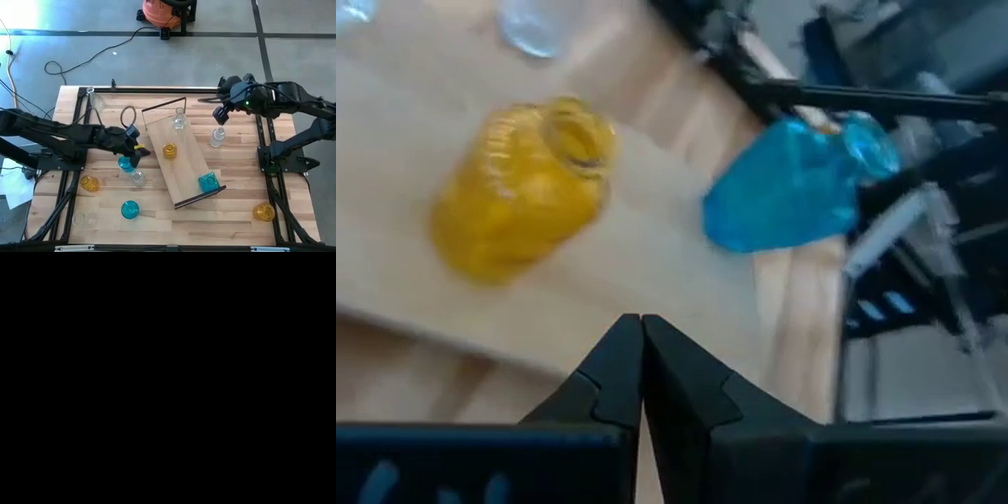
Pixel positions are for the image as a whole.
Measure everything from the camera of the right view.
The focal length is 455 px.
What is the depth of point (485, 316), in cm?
23.0
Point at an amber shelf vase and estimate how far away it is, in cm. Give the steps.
Position in the image: (521, 189)
Endpoints: (465, 152), (583, 227)
Apparent size = sqrt((583 - 465)^2 + (227 - 152)^2) = 140 px
Physical size: about 5.8 cm
Depth = focal length * physical size / apparent size = 455 * 5.8 / 140 = 18.9 cm
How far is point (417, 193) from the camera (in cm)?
23.3
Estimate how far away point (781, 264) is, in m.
0.497
